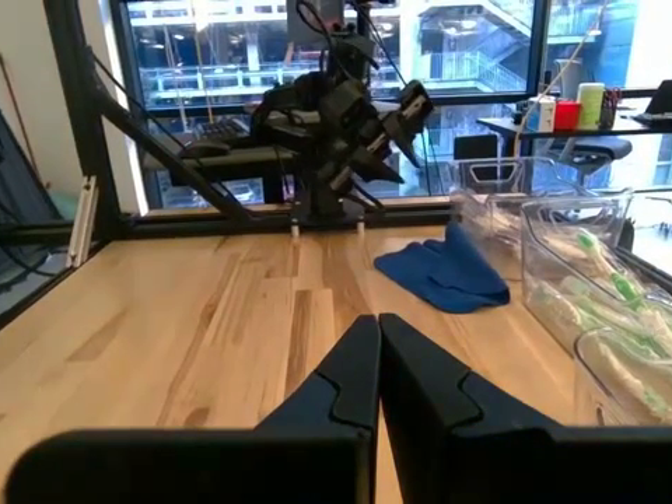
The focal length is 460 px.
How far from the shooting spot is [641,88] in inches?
142.41

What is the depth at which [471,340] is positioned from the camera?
1.425 ft

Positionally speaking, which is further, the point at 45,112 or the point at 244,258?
the point at 45,112

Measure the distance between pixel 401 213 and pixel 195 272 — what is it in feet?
1.145

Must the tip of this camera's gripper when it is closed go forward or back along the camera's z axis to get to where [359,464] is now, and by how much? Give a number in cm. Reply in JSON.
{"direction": "back", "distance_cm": 7.4}

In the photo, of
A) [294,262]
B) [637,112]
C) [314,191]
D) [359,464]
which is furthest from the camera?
[637,112]

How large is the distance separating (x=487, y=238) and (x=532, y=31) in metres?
3.458

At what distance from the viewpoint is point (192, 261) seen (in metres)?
0.653

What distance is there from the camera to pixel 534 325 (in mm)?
453

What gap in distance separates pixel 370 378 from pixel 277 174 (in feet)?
3.570

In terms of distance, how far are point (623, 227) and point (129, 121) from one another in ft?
2.315

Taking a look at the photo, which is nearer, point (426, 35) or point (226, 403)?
point (226, 403)

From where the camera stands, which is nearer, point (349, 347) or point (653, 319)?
point (349, 347)

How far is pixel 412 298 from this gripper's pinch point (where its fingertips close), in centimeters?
41.9

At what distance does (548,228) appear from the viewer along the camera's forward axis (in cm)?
51.1

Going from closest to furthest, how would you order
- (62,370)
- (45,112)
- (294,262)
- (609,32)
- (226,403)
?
(226,403) < (62,370) < (294,262) < (45,112) < (609,32)

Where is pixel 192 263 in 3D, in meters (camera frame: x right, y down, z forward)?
(-0.201, 0.017, 0.641)

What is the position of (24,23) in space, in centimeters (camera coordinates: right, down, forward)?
(-204.2, -150.0, 297.5)

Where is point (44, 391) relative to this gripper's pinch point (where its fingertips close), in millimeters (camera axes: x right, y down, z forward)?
(-260, 100, 277)

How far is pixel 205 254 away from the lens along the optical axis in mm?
675

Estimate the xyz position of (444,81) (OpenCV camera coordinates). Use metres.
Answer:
(0.842, -1.320, 3.510)

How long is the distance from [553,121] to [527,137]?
0.479 feet

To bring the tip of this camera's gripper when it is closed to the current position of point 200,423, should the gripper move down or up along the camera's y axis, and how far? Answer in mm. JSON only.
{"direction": "down", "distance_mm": 111}

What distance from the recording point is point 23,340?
0.463 meters

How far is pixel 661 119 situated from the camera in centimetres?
232.0

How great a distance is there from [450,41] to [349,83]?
10.671ft

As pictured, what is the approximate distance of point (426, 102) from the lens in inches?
23.66
